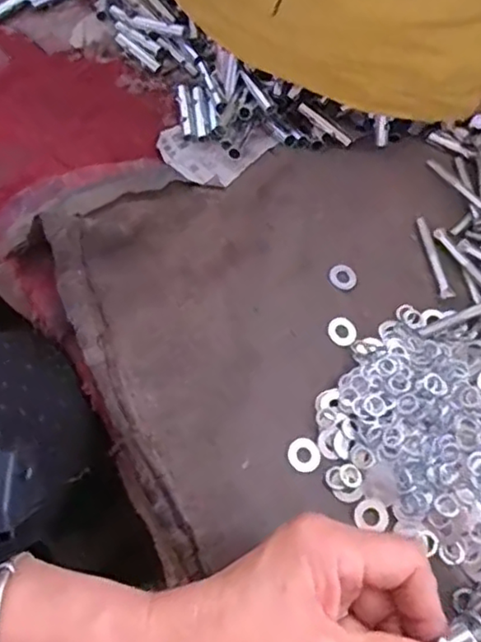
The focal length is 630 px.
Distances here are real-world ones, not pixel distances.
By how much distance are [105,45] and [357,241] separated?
25.1cm

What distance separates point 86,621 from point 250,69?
356mm

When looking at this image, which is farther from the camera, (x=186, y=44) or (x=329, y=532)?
(x=186, y=44)

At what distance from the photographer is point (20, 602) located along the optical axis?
10.24 inches

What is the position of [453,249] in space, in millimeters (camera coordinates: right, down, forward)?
(133, -46, 396)

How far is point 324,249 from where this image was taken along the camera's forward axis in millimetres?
394

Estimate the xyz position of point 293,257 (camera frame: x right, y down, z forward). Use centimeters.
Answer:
(3.3, -4.0, 38.6)

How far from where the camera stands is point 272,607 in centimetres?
24.6

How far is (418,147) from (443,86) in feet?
0.176

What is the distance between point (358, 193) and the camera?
16.42 inches

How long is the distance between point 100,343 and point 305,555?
159 mm

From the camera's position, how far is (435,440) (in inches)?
13.24

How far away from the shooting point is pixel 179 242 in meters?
0.374

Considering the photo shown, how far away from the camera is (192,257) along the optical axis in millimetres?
371

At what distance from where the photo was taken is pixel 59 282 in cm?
35.4

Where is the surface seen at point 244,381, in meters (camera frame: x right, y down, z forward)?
(0.002, 0.033, 0.352)

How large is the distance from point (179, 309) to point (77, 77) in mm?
222

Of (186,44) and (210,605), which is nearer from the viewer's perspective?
(210,605)

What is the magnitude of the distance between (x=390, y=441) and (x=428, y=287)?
10.3 cm

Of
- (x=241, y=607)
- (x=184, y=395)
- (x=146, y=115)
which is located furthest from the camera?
(x=146, y=115)

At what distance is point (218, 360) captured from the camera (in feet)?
1.165

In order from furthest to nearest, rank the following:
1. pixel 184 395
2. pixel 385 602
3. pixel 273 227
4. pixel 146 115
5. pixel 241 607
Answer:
pixel 146 115
pixel 273 227
pixel 184 395
pixel 385 602
pixel 241 607

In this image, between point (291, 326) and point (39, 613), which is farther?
point (291, 326)
